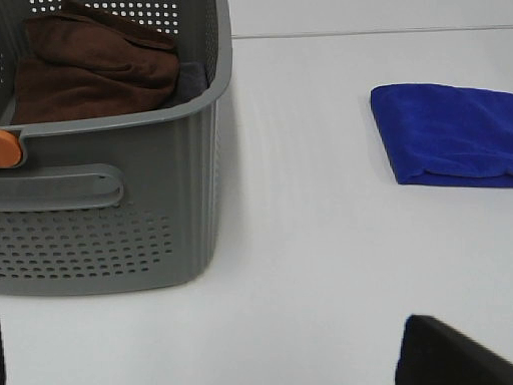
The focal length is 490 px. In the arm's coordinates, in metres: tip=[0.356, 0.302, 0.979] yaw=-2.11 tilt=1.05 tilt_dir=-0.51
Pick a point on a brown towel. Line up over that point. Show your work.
Brown towel: pixel (96, 65)
Spot straight below the gripper: below the picture
Gap right in the picture ≈ -0.111 m
Gap up in the picture ≈ 0.380 m
Picture right, in the arm's axes = (cos(yaw), sin(yaw)) = (cos(-2.11), sin(-2.11)) = (-0.513, -0.858)
Picture up, in the arm's axes = (-sin(yaw), cos(yaw)) = (0.858, -0.513)
Move = gap right * picture right + gap up * picture up = -0.111 * (-0.513, -0.858) + 0.380 * (0.858, -0.513) = (0.383, -0.100) m
New position = tip + move = (0.356, 0.302) + (0.383, -0.100) = (0.739, 0.202) m
Length of the move = sqrt(0.383^2 + (-0.100)^2) = 0.396 m
Lined up already (within 0.02 m)? 0.396 >= 0.02, so no
